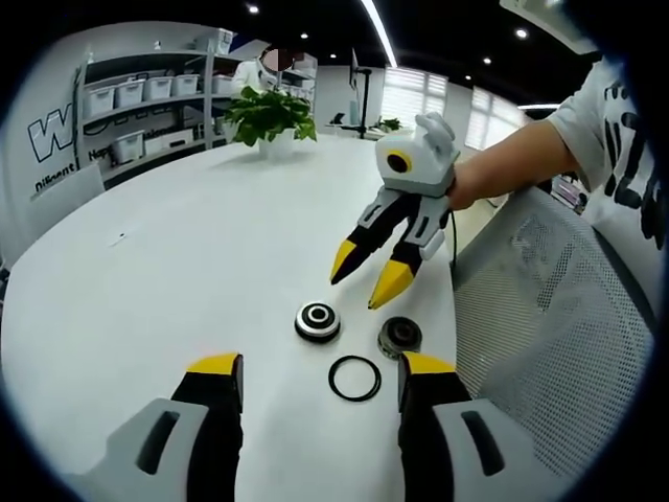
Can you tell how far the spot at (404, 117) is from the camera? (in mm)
Looks like 4233 millimeters.
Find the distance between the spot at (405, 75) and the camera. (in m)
I'd say 3.684 meters.
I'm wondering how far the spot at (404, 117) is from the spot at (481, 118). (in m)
Around 1.937 meters, point to point.
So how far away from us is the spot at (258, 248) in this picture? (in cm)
Roughly 31.0 centimeters.
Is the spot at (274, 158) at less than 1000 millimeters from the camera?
Yes
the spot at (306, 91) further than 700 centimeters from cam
No
